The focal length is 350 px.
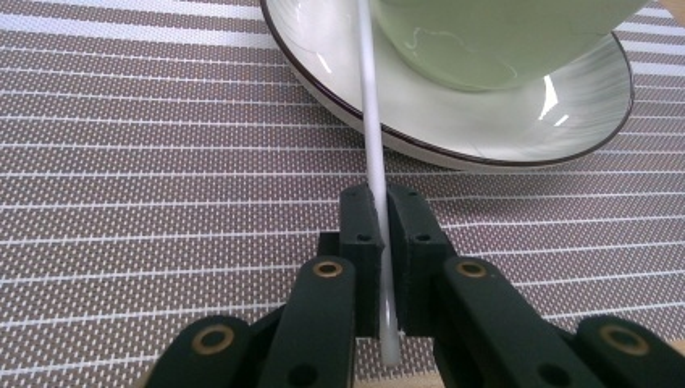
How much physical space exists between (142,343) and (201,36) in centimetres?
14.1

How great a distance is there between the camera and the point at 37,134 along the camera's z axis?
131mm

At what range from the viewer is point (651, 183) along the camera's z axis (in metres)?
0.175

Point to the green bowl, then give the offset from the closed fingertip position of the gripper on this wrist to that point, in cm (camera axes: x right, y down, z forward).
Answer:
(501, 33), offset (4.6, -6.4, 1.0)

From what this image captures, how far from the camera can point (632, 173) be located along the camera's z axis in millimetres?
176

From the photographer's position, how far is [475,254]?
0.451 ft

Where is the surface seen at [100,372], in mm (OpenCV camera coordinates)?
(-69, 51, 99)

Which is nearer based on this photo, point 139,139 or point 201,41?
point 139,139

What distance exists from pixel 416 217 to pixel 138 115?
12.3cm

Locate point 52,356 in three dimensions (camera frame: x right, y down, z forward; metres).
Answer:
(-0.082, 0.046, 0.099)

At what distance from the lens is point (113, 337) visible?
10.3 centimetres

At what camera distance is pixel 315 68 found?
160mm

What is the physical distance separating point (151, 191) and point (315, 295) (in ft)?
0.306

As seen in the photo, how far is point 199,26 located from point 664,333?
9.62 inches

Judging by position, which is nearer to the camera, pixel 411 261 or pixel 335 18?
pixel 411 261

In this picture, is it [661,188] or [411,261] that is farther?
[661,188]

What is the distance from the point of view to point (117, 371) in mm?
99

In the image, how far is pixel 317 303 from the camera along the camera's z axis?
6.2 centimetres

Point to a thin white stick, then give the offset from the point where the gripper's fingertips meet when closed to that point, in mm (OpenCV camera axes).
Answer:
(372, 122), offset (-1, -29, -6)
